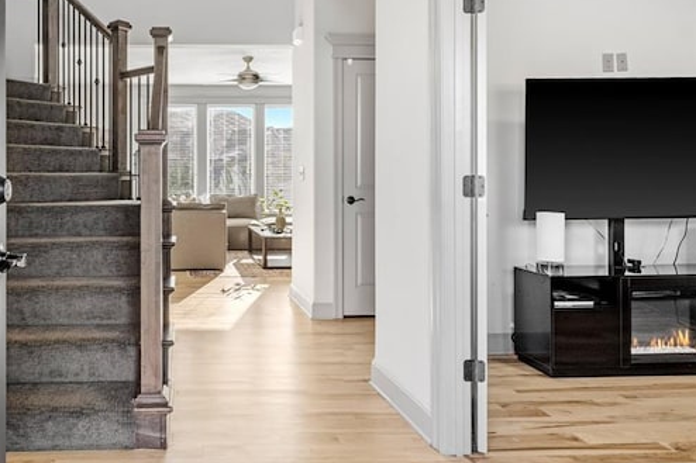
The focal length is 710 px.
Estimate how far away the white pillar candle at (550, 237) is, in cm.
423.8
